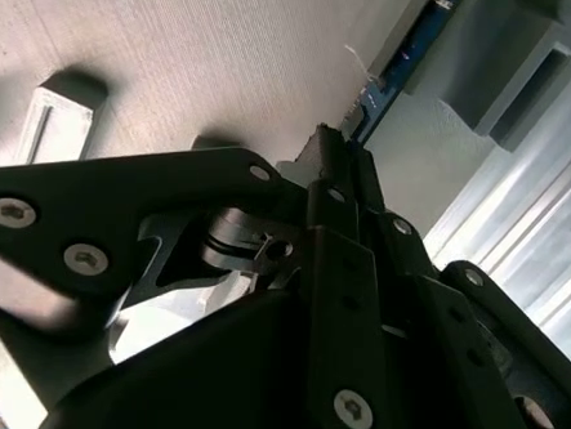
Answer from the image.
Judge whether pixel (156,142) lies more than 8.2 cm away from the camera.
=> Yes
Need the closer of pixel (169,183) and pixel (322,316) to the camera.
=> pixel (322,316)
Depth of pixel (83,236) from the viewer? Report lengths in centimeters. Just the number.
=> 8.0
